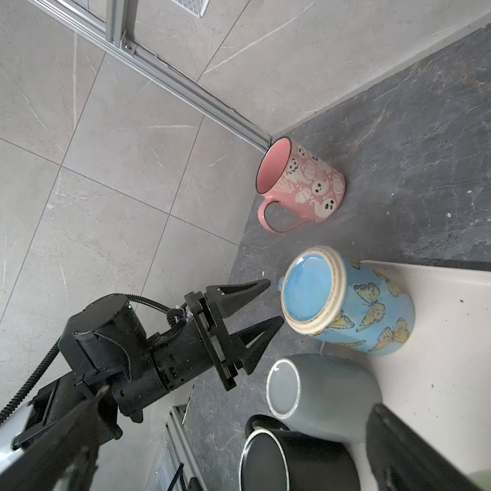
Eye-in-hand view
Suppose a leash fixed at the camera lets a toy go as far as the pink mug @ (297, 182) at most. Could the toy get to the blue butterfly mug @ (345, 306)?
=> yes
If the next step is backing off from the blue butterfly mug @ (345, 306), which way, left or right in the camera image, should the gripper head?
=> left
Suppose someone insists the blue butterfly mug @ (345, 306) is not farther from the camera than the pink mug @ (297, 182). Are they right or wrong?
=> right
